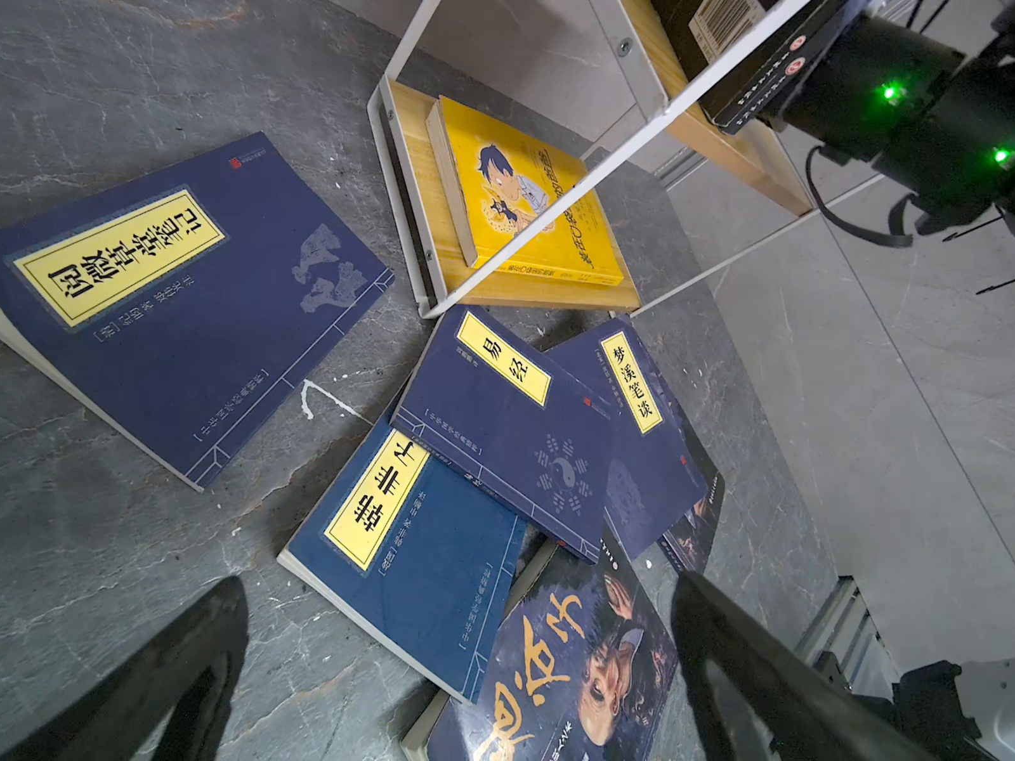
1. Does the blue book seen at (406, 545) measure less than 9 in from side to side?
Yes.
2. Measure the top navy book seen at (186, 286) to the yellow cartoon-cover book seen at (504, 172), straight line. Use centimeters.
Around 27.6 cm.
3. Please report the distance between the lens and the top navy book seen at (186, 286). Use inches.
Around 9.0 in.
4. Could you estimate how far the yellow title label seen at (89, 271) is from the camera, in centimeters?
Around 19.7 cm.
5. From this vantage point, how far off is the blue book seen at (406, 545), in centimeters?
Around 24.7 cm.
